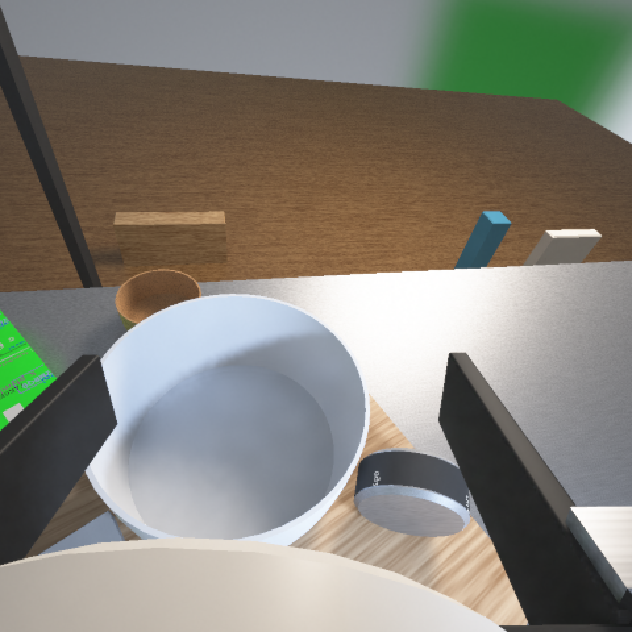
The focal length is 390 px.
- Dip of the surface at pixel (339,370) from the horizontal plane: 87 deg
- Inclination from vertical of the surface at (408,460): 71 deg
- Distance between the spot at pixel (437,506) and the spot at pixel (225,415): 197 millimeters
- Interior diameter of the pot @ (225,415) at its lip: 191 millimeters
